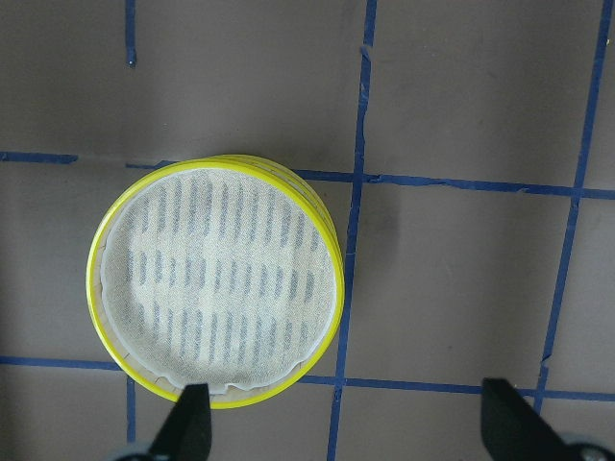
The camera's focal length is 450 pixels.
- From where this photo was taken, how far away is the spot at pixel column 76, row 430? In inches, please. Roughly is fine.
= 21
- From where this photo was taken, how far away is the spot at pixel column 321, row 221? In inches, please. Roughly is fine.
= 14
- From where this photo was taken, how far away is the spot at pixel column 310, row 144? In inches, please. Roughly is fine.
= 19
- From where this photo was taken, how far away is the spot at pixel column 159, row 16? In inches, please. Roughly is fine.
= 18
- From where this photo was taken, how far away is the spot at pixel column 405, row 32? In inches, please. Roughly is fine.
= 18
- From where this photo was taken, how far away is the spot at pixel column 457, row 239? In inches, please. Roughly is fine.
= 19
